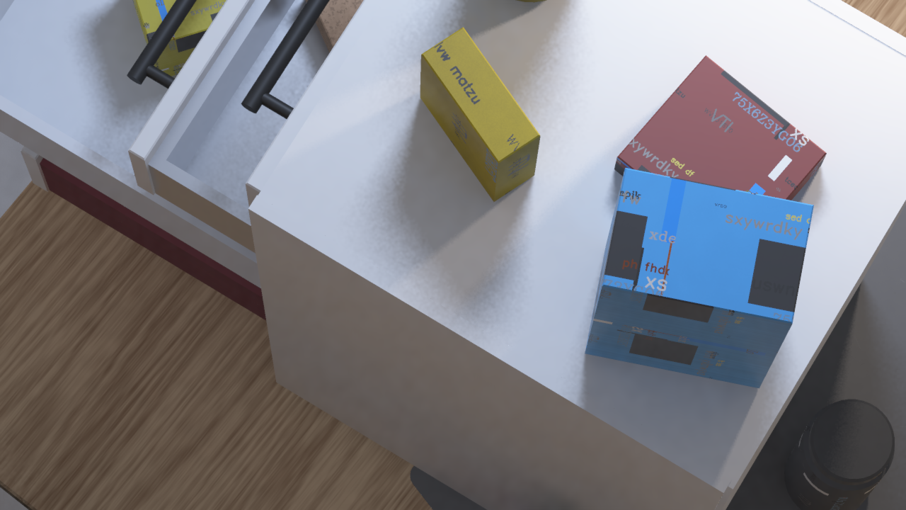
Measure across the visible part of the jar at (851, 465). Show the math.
Real size: about 6.0 cm
Edges: (802, 435), (878, 482)
Size in the image = sqrt((878 - 802)^2 + (482 - 435)^2) = 89 px
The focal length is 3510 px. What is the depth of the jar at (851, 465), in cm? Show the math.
Distance from the camera = focal length * real size / size in the image = 3510 * 6.0 / 89 = 236.6 cm
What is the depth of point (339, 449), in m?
2.487
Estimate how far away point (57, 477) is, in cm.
247.9
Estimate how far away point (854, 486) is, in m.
2.357
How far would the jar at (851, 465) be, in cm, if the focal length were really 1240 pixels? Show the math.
Distance from the camera = focal length * real size / size in the image = 1240 * 6.0 / 89 = 83.6 cm
